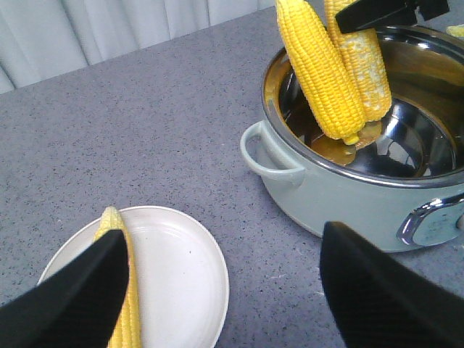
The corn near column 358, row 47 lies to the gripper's right.
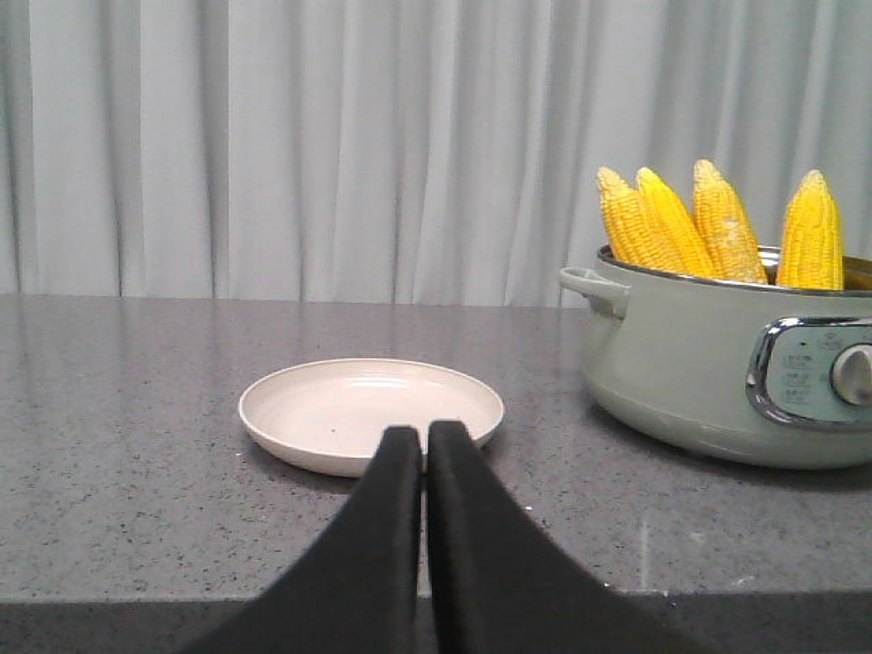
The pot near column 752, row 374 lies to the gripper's right.
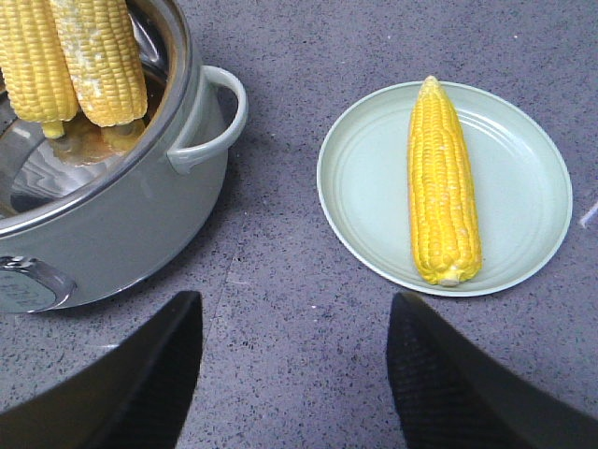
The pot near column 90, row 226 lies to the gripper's left.
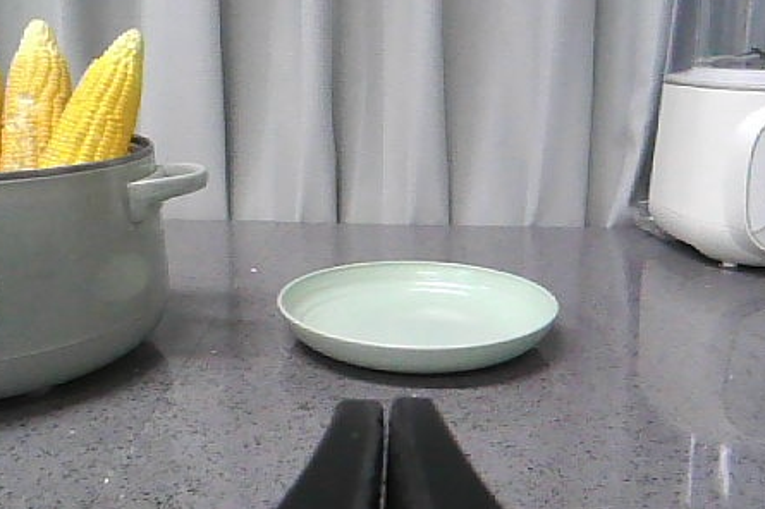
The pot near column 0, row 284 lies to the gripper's left.
